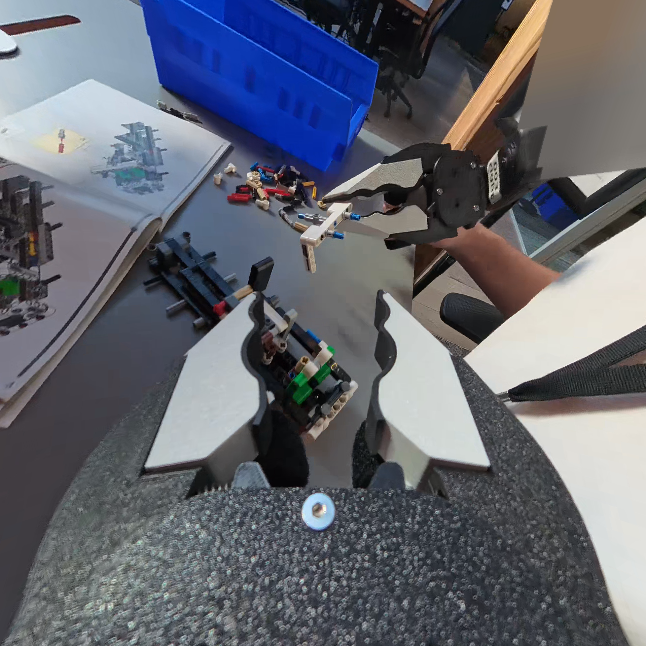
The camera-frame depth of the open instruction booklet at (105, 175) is 10.7 inches.
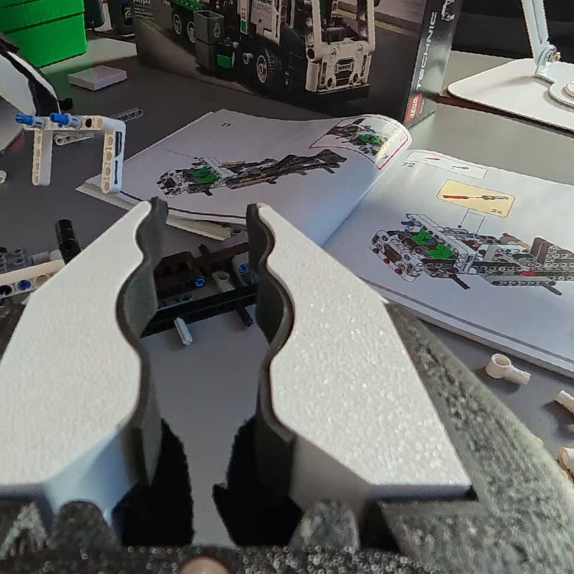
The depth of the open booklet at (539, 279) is 11.1 inches.
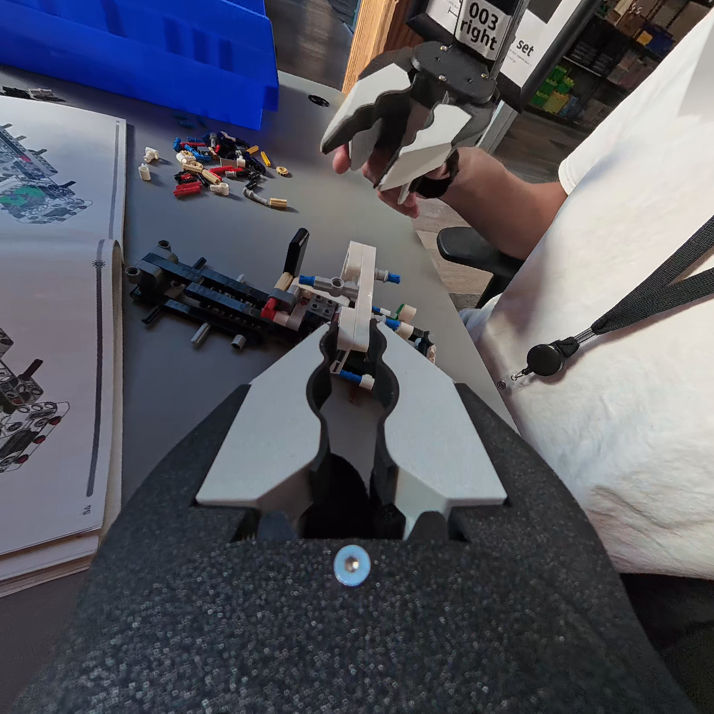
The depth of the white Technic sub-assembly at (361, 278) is 6.4 inches.
